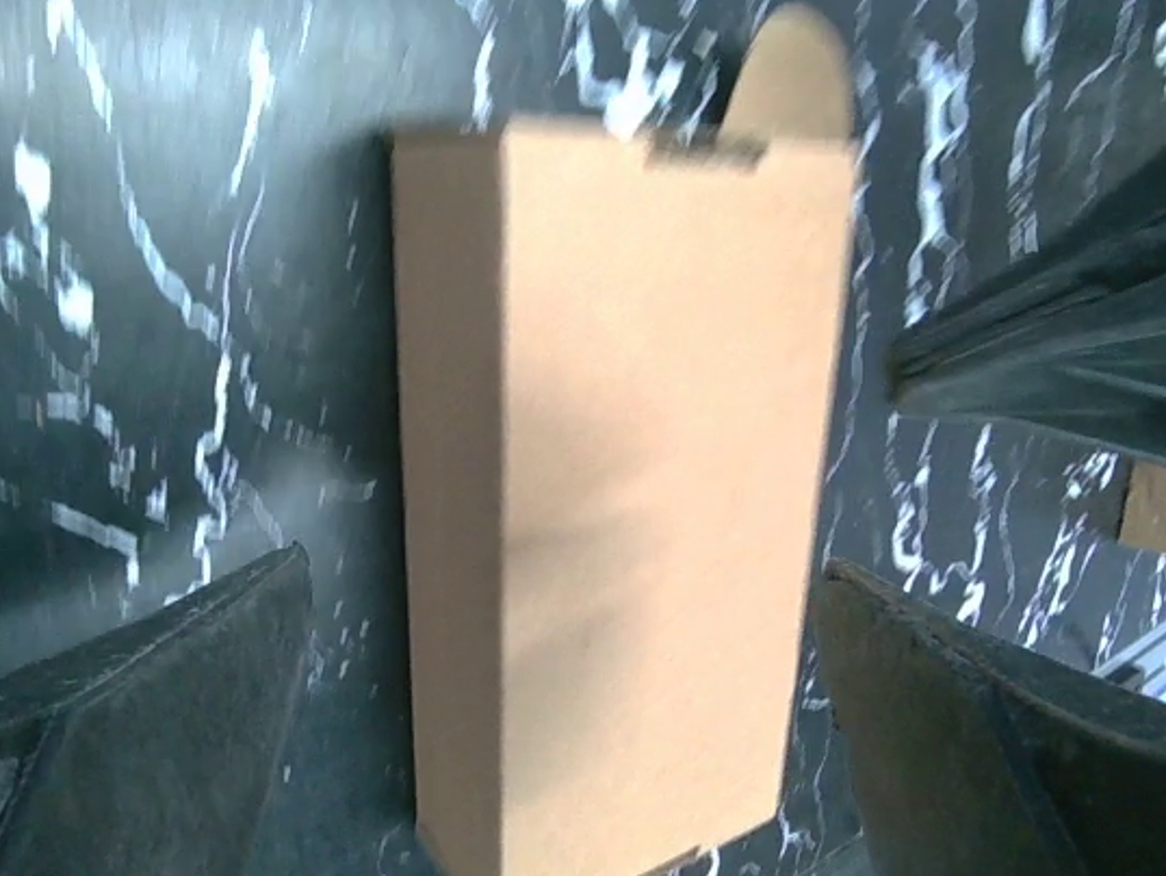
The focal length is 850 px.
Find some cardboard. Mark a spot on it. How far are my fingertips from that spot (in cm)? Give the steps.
Where the fingertips would meet: pixel (559, 576), depth ~ 14.9 cm
Cardboard: pixel (620, 308), depth ~ 16.1 cm
Forward = object depth - fingertip depth = 16.1 - 14.9 = 1.2 cm
Right of the fingertips ~ 1.2 cm
Down from the fingertips ~ -4.9 cm
Straight-line distance = sqrt(forward**2 + right**2 + down**2) = sqrt(1.2**2 + 1.2**2 + (-4.9)**2) = 5.2 cm
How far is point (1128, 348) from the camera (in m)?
0.189
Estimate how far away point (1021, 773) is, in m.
0.080
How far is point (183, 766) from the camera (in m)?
0.100
